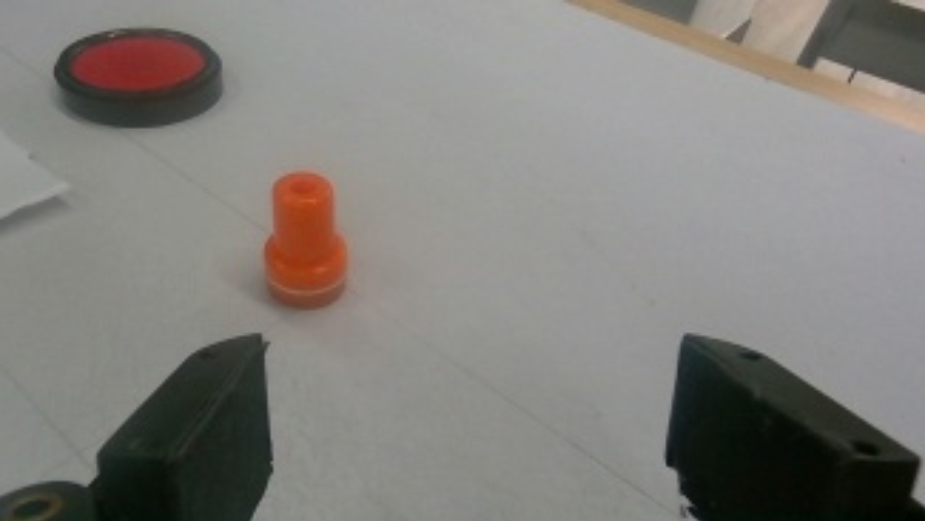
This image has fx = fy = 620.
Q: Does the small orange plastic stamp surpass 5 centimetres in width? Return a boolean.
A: false
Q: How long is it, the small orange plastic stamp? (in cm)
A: 4.1
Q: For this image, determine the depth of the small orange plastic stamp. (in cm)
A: 18.2
